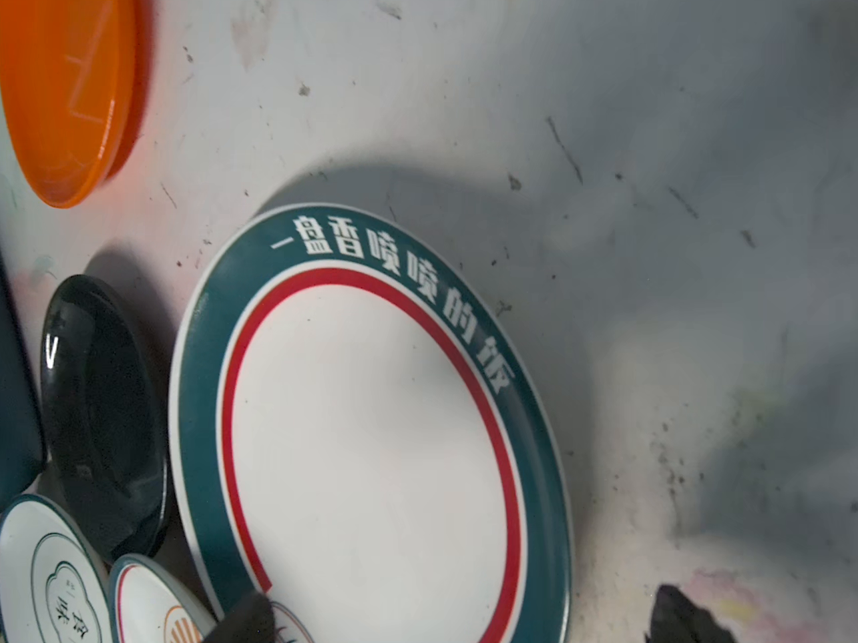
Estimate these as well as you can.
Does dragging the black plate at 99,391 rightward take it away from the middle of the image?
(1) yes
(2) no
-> (2)
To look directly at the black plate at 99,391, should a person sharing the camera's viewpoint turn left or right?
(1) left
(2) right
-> (1)
